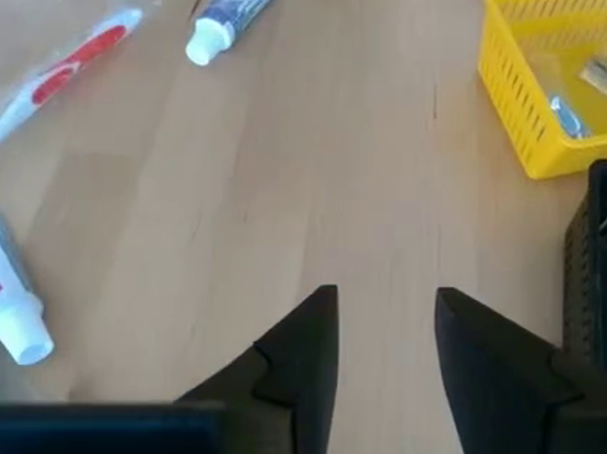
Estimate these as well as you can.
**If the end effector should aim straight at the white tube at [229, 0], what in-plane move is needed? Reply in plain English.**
It needs 9 centimetres to the left and 9 centimetres up.

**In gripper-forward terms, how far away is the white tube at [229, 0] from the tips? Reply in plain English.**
I'd say 24 centimetres.

